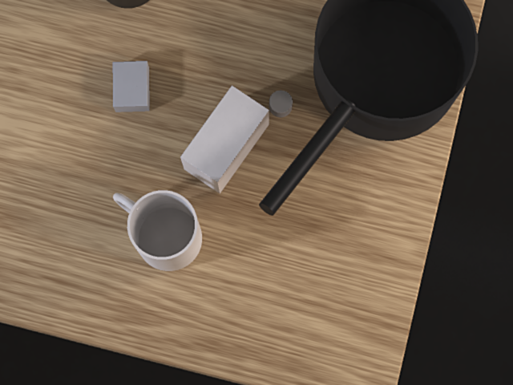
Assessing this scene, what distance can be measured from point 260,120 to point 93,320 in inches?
12.96

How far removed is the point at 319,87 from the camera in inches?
59.12

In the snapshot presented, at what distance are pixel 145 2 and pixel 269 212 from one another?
37.2 cm

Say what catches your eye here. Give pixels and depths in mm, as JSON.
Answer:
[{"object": "cylinder", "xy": [280, 103], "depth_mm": 1514}, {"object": "block", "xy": [225, 139], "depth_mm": 1455}]

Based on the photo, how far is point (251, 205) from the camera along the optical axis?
1513 millimetres

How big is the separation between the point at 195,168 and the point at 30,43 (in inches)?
11.79

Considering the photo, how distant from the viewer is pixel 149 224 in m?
1.505

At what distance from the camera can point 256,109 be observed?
4.797 ft

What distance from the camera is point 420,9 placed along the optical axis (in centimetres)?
155.7

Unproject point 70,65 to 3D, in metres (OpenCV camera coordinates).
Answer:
(-0.247, -0.168, 1.551)

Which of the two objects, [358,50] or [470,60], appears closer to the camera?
[470,60]

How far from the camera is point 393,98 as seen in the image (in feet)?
5.036

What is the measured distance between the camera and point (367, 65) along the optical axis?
1544mm

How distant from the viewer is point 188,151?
57.18 inches

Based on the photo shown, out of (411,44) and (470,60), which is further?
(411,44)

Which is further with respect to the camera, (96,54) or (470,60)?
(96,54)

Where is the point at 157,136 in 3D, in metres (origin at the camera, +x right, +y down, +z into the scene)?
(-0.129, -0.073, 1.531)

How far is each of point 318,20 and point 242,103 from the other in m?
0.140
